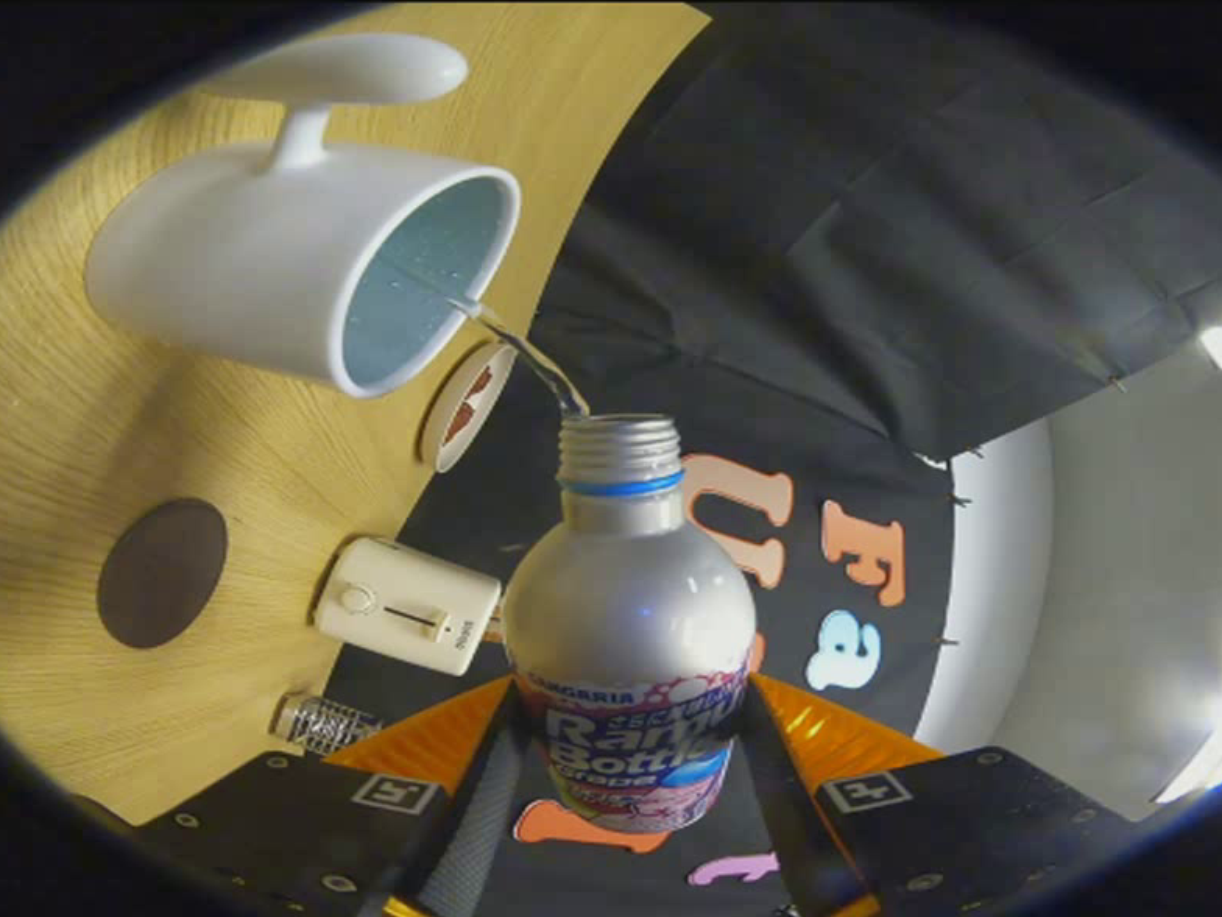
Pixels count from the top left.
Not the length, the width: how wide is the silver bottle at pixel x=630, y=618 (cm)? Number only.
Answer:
5.9
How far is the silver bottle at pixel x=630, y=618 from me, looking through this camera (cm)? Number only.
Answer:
10.4
